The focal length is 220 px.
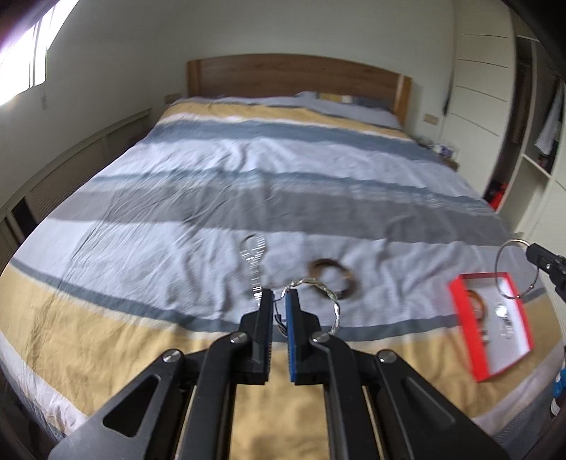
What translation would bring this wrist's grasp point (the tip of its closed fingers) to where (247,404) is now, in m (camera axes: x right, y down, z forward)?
(-0.036, 0.151, 0.058)

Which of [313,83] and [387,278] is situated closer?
[387,278]

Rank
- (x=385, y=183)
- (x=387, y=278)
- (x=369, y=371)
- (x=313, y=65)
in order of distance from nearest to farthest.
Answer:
(x=369, y=371) → (x=387, y=278) → (x=385, y=183) → (x=313, y=65)

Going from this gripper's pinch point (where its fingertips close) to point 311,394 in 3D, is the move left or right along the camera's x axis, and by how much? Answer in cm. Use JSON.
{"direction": "right", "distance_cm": 3.6}

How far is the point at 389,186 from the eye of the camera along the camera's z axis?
58.1cm

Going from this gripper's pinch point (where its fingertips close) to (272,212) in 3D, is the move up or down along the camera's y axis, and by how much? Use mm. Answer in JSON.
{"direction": "up", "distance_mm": 87}

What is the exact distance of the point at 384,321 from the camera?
0.279m

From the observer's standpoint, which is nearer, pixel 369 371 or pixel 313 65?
pixel 369 371

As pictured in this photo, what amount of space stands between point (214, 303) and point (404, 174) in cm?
72.5

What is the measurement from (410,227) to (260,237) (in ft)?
1.114

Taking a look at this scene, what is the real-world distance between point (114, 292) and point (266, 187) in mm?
408

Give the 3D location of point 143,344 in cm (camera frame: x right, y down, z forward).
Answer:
(-17.8, 13.8, 21.7)

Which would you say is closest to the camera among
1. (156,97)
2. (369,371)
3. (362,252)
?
(369,371)

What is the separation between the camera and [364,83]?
131.3 centimetres

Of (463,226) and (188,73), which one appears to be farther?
(188,73)

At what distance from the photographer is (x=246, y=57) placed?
1.241 metres

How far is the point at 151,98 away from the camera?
145.8 centimetres

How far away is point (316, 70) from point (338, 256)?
1.625m

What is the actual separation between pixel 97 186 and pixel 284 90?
58.08 inches

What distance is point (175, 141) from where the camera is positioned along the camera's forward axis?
2.786 feet

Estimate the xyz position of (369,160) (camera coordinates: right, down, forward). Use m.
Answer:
(0.336, -0.289, 0.726)

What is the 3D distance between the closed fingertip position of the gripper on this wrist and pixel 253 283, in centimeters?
19.1

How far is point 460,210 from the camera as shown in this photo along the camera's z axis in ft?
1.718

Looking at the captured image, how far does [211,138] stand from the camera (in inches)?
33.77

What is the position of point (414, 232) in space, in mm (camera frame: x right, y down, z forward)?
(305, -14, 425)

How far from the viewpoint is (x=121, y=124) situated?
122.3 cm

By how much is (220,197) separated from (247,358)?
45.4 centimetres
